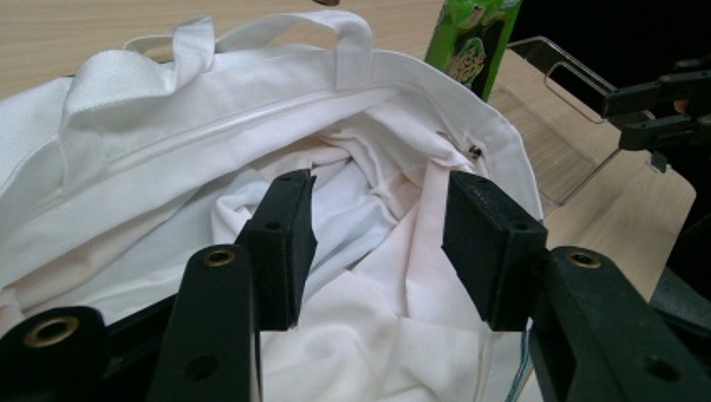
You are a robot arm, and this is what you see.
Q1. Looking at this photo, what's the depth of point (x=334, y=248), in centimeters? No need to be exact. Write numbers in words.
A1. Twenty-four centimetres.

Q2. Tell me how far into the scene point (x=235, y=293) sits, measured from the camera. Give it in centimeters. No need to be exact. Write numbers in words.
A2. Six centimetres.

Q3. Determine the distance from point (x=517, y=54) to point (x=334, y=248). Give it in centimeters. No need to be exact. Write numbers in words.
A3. Fifty-one centimetres.

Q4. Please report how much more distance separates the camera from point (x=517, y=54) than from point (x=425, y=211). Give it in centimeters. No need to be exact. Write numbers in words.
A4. Thirty-three centimetres.

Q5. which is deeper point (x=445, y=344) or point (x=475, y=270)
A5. Point (x=445, y=344).

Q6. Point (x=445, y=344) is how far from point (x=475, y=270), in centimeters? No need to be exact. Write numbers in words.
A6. Eleven centimetres.

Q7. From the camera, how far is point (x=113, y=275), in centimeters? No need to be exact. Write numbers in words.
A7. Twenty centimetres.

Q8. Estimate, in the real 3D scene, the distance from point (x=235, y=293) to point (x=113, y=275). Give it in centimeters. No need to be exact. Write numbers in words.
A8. Eighteen centimetres.

